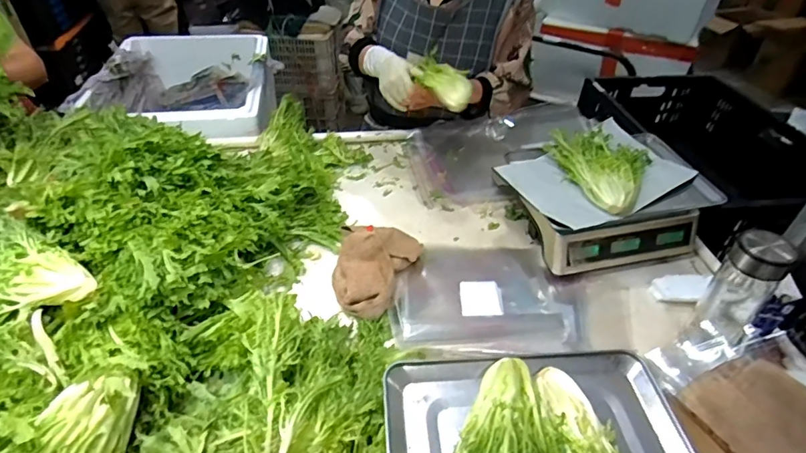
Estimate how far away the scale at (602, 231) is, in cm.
91.2
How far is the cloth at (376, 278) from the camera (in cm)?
82.0
